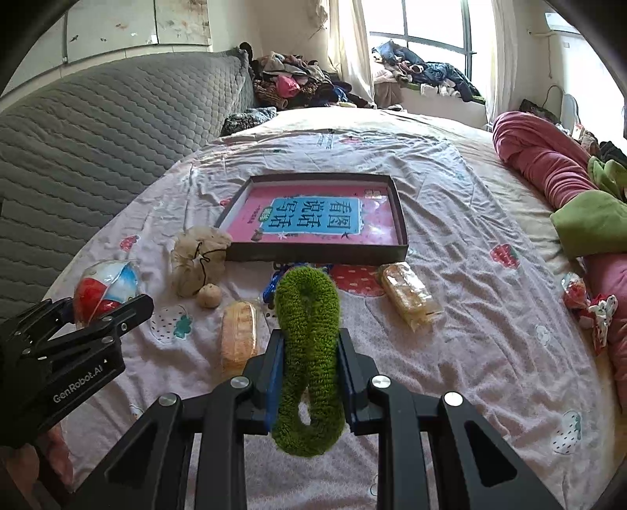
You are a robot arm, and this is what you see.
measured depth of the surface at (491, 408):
16 centimeters
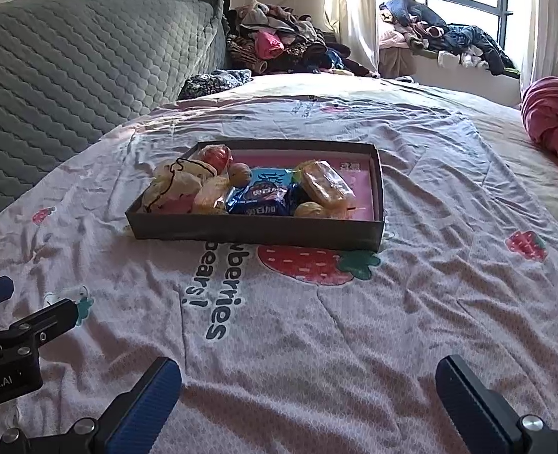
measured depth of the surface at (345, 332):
21 centimeters
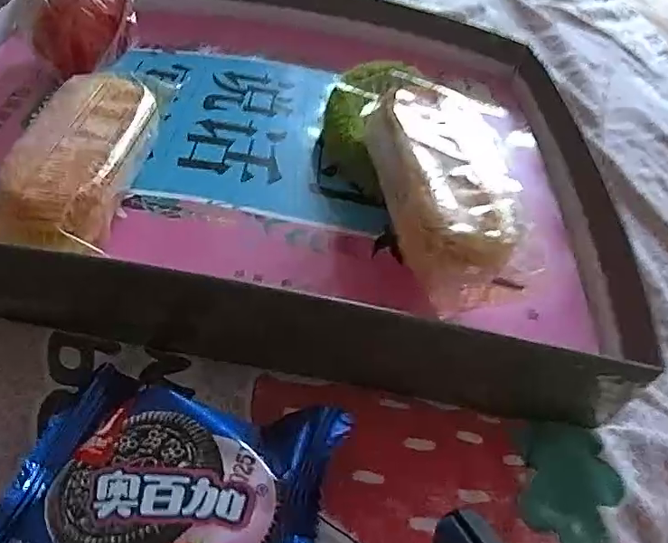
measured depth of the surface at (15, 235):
14 centimeters
